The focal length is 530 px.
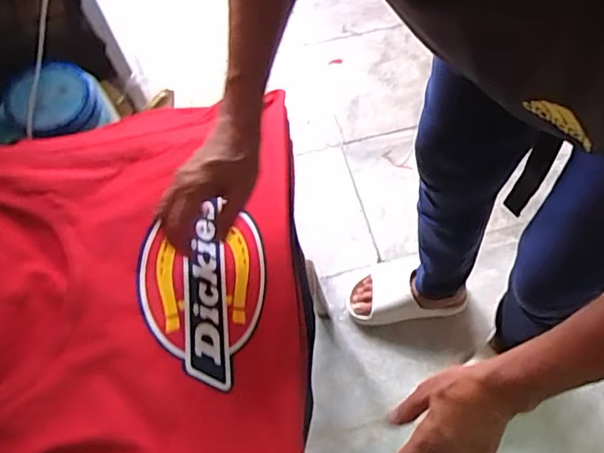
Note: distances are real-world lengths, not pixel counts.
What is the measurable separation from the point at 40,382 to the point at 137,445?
0.11 m

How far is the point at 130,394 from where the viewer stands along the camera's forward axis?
517 millimetres

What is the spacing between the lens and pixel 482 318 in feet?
3.35

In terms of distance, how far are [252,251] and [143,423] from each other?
0.647ft

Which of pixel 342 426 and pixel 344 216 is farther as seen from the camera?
pixel 344 216

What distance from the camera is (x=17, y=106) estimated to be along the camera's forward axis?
0.80 metres

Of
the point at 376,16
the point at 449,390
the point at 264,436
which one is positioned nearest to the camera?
the point at 449,390

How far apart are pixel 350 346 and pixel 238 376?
1.733ft

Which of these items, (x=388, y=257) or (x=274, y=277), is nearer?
(x=274, y=277)

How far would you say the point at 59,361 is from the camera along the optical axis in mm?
520

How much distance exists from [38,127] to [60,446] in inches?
18.60

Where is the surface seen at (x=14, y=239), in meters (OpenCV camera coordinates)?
(-0.291, 0.015, 0.569)

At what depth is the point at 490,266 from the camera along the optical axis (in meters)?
1.06

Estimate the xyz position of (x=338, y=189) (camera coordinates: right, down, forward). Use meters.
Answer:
(0.084, -0.082, 1.180)

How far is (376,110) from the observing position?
4.164ft

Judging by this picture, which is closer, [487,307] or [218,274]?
[218,274]

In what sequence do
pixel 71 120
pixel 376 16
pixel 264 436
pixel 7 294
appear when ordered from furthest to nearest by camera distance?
pixel 376 16 > pixel 71 120 > pixel 7 294 > pixel 264 436

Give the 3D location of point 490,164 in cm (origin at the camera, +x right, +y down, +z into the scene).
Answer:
(22.8, -7.5, 62.9)

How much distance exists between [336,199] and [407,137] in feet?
0.75

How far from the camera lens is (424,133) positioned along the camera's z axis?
647 mm

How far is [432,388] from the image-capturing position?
457mm

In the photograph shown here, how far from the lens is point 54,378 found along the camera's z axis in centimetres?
51.2

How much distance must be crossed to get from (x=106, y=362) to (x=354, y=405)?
0.57m
